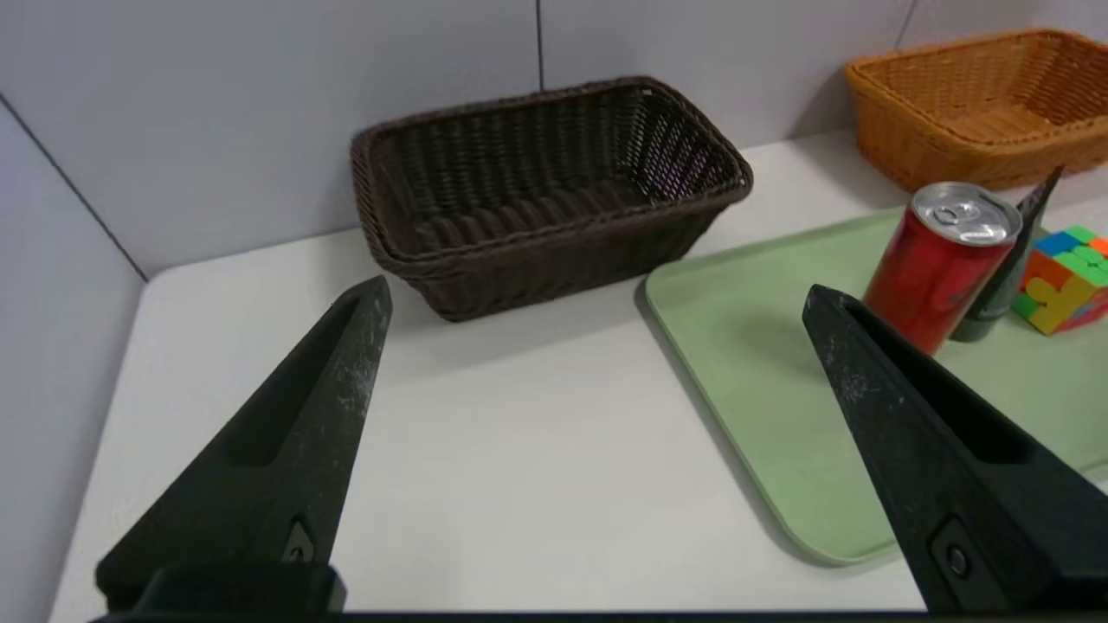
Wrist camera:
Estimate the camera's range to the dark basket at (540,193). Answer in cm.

56.6 centimeters

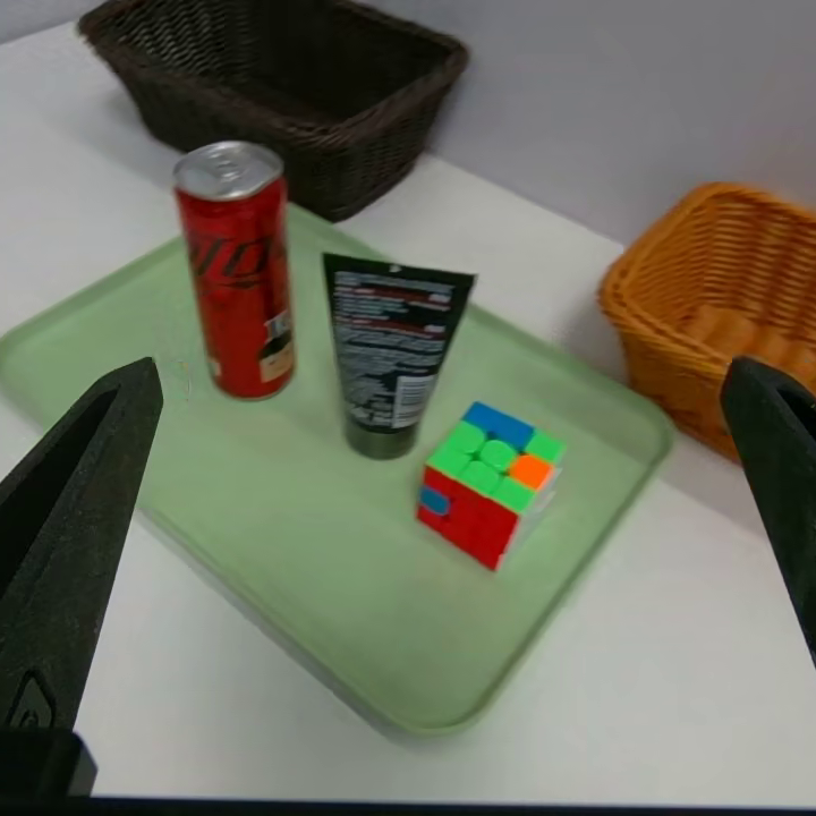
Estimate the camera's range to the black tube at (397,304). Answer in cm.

37.3 centimeters

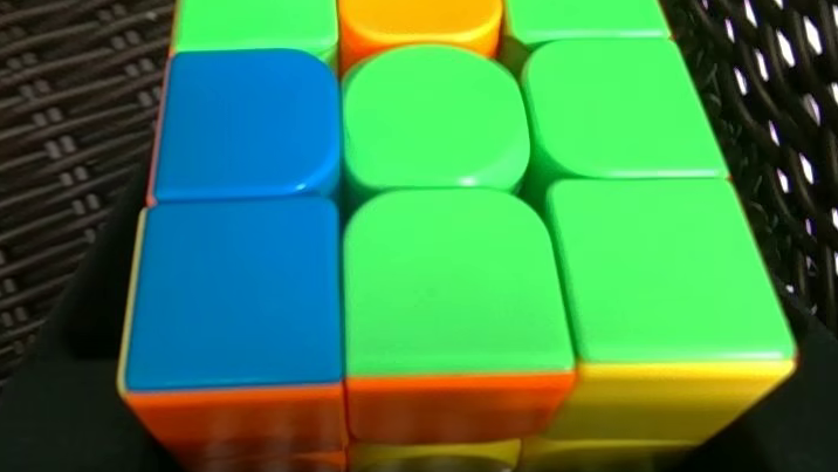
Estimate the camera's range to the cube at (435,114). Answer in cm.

7.7 centimeters

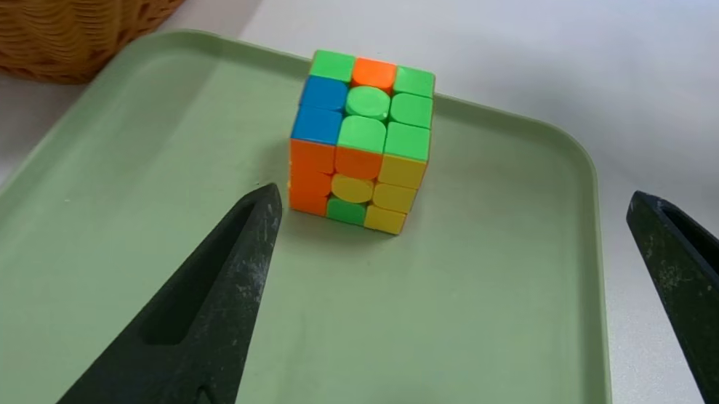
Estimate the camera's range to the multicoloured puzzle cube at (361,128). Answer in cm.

19.0 centimeters

